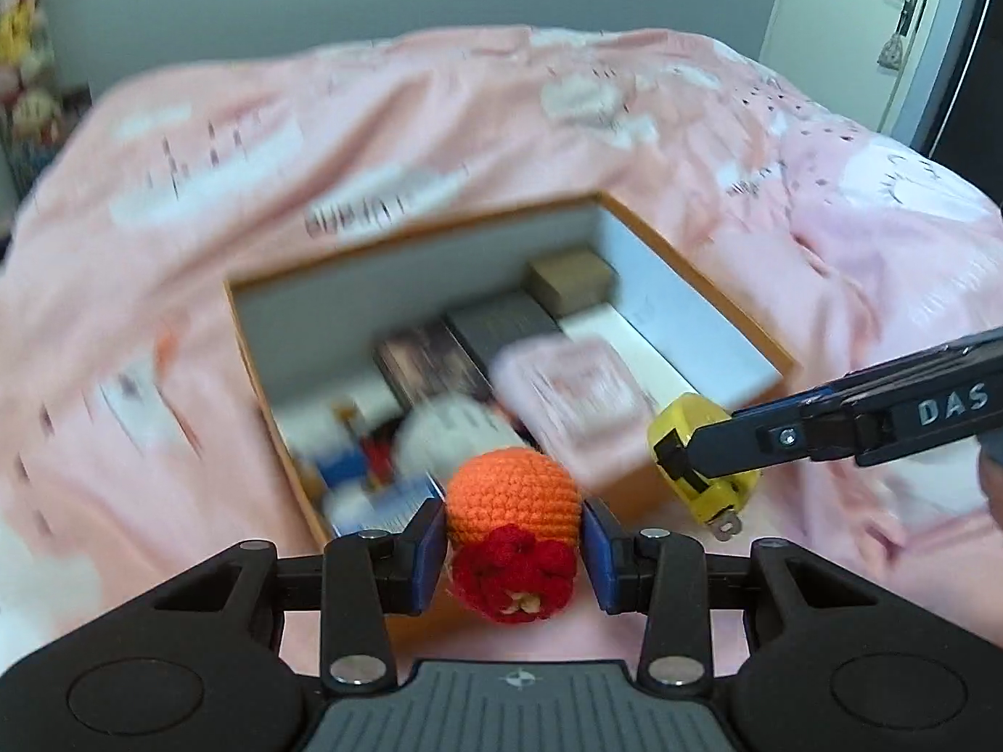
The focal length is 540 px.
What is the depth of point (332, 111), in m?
0.531
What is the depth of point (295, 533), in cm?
30.3
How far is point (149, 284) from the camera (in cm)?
37.6
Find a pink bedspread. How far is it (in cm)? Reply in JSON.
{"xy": [103, 453], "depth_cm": 29.3}
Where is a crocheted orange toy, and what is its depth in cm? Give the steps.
Pixel: (510, 501)
Edges: (513, 448), (513, 623)
Size in the image = 623 - 448 = 175 px
Real size: about 4.8 cm
Distance from the camera = focal length * real size / size in the image = 540 * 4.8 / 175 = 14.8 cm
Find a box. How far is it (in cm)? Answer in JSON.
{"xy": [313, 321], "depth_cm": 35.5}
